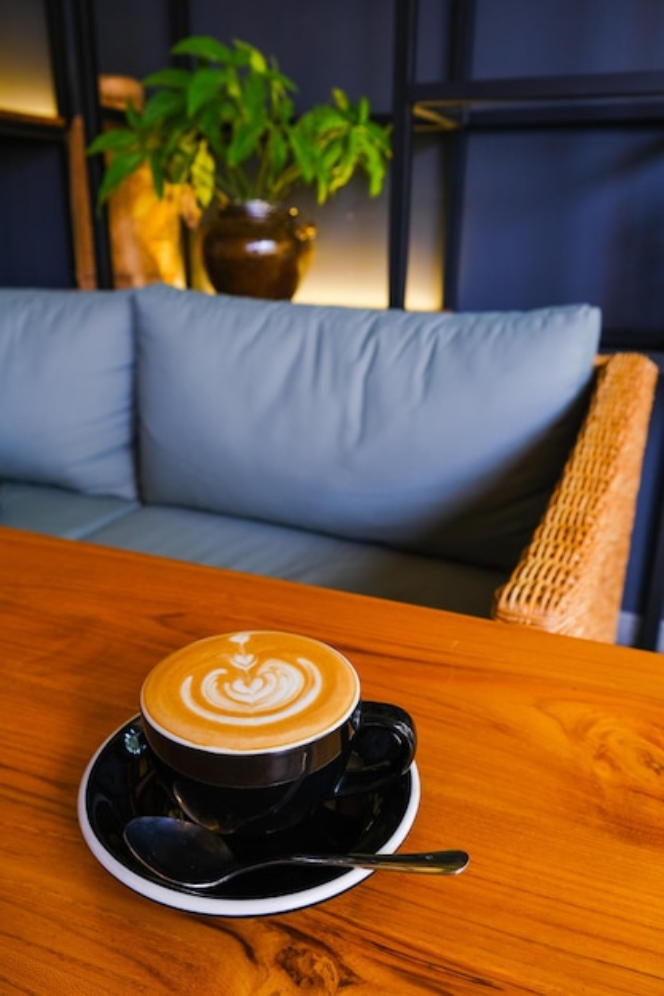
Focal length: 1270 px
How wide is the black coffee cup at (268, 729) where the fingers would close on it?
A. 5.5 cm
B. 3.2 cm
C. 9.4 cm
C. 9.4 cm
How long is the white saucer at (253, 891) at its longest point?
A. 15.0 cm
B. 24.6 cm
A. 15.0 cm
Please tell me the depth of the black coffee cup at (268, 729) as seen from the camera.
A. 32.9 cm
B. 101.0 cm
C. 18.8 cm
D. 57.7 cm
D. 57.7 cm
